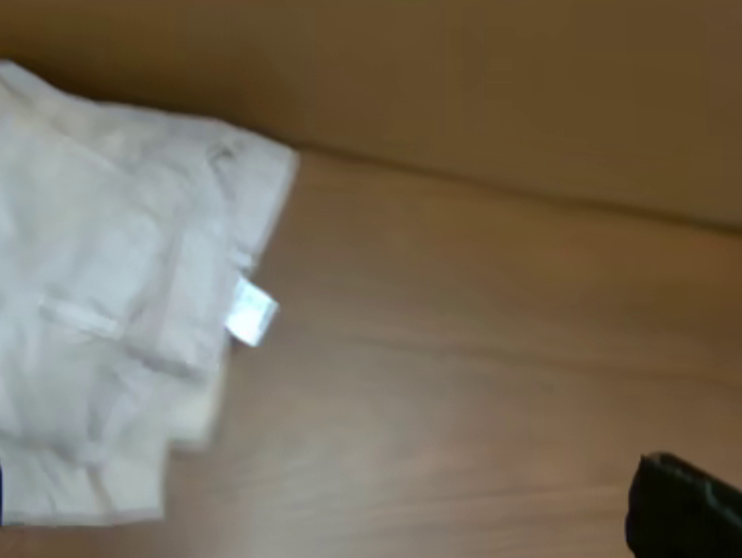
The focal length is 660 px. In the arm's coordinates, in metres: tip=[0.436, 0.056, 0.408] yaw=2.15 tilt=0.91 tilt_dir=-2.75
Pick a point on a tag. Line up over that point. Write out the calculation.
Tag: at (256, 305)
Spot straight below the gripper: (172, 530)
Gap right in the picture ~ 0.042 m
Gap up in the picture ~ 0.150 m
Picture right, in the arm's axes = (cos(yaw), sin(yaw)) = (cos(2.15), sin(2.15)) = (-0.547, 0.837)
Picture up, in the arm's axes = (-sin(yaw), cos(yaw)) = (-0.837, -0.547)
Move = gap right * picture right + gap up * picture up = 0.042 * (-0.547, 0.837) + 0.150 * (-0.837, -0.547) = (-0.149, -0.047) m
Goal = tip + move = (0.436, 0.056) + (-0.149, -0.047) = (0.287, 0.009) m
Distance to move = sqrt((-0.149)**2 + (-0.047)**2) = 0.156 m
Lined up before the move (within 0.02 m)? 0.156 >= 0.02, so no
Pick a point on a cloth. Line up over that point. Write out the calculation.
Cloth: at (3, 301)
Spot straight below the gripper: (172, 530)
Gap right in the picture ~ -0.119 m
Gap up in the picture ~ 0.125 m
Picture right, in the arm's axes = (cos(yaw), sin(yaw)) = (cos(2.15), sin(2.15)) = (-0.547, 0.837)
Picture up, in the arm's axes = (-sin(yaw), cos(yaw)) = (-0.837, -0.547)
Move = gap right * picture right + gap up * picture up = -0.119 * (-0.547, 0.837) + 0.125 * (-0.837, -0.547) = (-0.040, -0.168) m
Goal = tip + move = (0.436, 0.056) + (-0.040, -0.168) = (0.396, -0.112) m
Distance to move = sqrt((-0.040)**2 + (-0.168)**2) = 0.173 m
Lined up before the move (within 0.02 m)? 0.173 >= 0.02, so no
